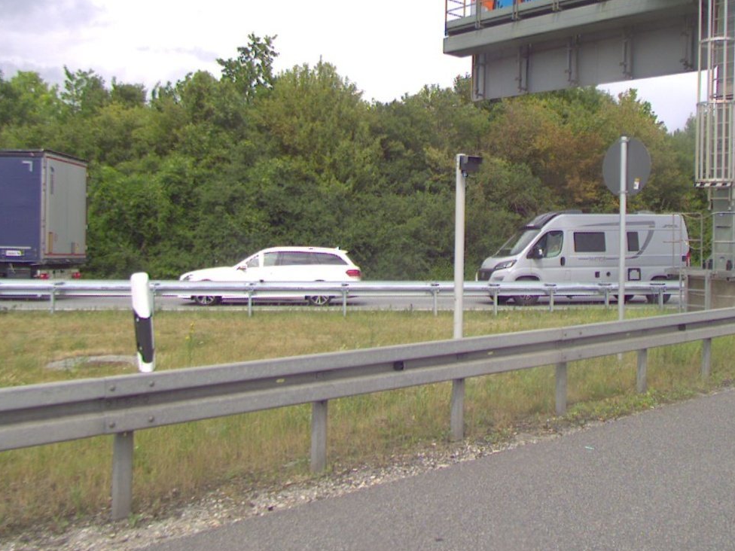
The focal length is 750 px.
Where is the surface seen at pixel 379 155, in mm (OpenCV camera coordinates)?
(529, -4800, 30821)

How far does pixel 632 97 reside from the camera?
109 feet

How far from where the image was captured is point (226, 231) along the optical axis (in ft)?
89.5

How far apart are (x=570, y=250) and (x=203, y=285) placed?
9.88 meters

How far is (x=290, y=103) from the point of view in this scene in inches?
1166

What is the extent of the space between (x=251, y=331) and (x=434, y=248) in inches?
634

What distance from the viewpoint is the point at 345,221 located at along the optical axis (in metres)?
27.7

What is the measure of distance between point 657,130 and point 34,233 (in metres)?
25.1

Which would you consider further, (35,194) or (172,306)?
(35,194)

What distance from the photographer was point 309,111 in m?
29.0

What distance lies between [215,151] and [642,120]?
18452mm

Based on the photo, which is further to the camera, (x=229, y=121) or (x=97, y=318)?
(x=229, y=121)

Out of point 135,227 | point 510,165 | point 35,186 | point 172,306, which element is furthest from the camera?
point 510,165

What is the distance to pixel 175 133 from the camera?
3031cm

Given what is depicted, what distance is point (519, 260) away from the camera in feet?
64.8

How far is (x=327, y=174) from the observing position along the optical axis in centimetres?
2860

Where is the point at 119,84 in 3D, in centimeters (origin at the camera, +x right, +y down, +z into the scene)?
(-1655, -1227, 5002)

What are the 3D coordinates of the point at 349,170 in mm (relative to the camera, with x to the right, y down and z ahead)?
(-679, -3915, 28855)

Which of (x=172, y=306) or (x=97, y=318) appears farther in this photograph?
(x=172, y=306)

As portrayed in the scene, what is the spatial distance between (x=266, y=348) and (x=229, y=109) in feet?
67.4

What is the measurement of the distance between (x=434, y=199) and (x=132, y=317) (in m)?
16.7

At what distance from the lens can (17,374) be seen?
954 cm

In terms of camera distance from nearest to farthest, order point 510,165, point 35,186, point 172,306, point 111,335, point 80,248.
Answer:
point 111,335
point 172,306
point 35,186
point 80,248
point 510,165
